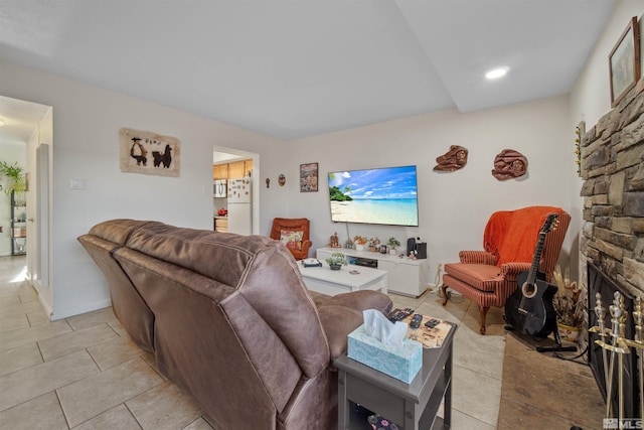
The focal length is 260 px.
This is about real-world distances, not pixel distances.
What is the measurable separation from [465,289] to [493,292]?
25 cm

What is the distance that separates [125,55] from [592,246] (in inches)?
149

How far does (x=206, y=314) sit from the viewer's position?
816mm

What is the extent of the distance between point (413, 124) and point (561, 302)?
258cm

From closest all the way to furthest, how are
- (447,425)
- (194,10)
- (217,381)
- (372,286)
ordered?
1. (217,381)
2. (447,425)
3. (194,10)
4. (372,286)

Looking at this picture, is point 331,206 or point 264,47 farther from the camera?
point 331,206

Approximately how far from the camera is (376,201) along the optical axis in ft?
12.7

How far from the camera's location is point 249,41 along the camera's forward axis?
1.98 m

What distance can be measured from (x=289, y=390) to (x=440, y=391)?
0.77 meters

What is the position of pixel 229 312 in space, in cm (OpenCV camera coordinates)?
(-25, 26, 70)

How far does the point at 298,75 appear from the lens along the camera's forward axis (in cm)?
249

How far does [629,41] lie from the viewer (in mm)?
1272

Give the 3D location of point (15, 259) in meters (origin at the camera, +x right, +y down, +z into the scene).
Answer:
(-5.90, 0.85, 5.04)

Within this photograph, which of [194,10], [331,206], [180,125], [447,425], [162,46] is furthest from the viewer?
[331,206]

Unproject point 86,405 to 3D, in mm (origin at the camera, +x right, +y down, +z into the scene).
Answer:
(-1334, 1075, 1478)

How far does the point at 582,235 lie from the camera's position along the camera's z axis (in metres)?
2.07

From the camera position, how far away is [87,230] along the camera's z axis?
2701 millimetres

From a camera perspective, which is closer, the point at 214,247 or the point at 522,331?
the point at 214,247

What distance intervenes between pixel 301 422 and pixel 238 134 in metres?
4.01

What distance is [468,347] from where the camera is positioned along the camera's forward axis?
81.5 inches

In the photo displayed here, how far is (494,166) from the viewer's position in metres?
3.06

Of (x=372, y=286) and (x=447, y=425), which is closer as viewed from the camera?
(x=447, y=425)

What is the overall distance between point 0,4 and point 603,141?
3.72 metres
